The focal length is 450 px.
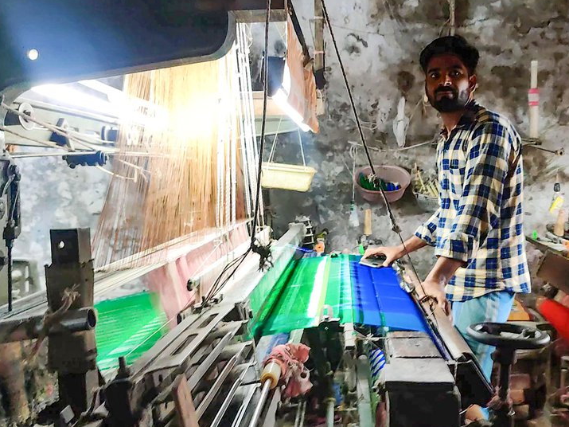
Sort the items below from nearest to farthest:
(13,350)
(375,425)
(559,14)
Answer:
(13,350) → (375,425) → (559,14)

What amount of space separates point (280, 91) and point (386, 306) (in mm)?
1002

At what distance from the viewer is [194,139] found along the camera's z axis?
1.64 metres

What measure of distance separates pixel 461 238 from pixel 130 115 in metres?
1.25

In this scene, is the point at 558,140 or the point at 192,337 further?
the point at 558,140

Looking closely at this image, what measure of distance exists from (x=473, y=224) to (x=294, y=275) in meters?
1.34

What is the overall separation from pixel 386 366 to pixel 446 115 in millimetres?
1119

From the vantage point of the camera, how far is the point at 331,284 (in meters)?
2.39

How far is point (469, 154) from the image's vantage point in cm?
167

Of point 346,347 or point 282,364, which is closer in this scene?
point 282,364

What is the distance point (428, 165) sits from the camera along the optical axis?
452cm

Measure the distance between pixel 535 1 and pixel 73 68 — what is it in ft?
14.7

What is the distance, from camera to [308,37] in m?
4.53

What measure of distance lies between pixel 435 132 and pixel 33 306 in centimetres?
404

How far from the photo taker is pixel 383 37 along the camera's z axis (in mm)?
4395

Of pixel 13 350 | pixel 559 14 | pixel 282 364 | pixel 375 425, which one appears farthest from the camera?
pixel 559 14

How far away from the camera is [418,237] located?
7.28ft

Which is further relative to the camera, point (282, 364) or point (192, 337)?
point (282, 364)

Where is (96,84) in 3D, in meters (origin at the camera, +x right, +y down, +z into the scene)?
(-0.78, -0.53, 1.85)

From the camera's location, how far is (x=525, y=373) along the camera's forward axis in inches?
138

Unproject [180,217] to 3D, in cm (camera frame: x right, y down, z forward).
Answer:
(-40, 1, 173)

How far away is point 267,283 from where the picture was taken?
217cm

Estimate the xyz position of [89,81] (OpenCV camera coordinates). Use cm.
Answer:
(-79, -53, 180)
